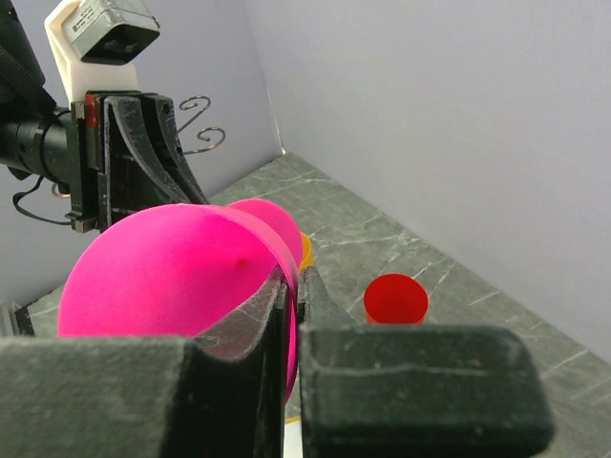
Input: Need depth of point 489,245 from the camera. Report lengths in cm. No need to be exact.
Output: I'd say 63 cm.
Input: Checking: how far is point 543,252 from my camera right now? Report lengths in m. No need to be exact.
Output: About 0.55 m.
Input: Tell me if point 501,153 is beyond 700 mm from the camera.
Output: No.
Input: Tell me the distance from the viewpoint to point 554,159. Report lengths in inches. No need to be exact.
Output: That's 18 in.
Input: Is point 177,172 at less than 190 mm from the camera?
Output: No.
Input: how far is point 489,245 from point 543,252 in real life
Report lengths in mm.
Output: It's about 93 mm.
